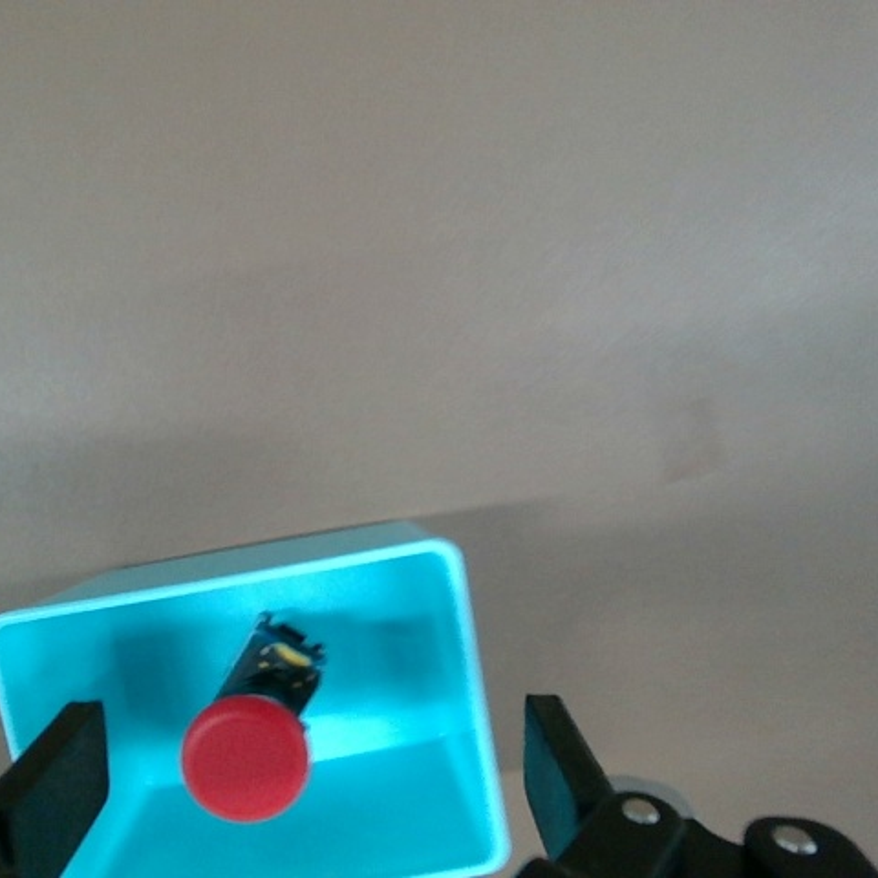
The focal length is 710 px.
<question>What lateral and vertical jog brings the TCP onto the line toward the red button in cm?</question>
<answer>2.3 centimeters to the left, 2.8 centimeters down.</answer>
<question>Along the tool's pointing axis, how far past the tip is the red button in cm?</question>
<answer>3.4 centimeters.</answer>
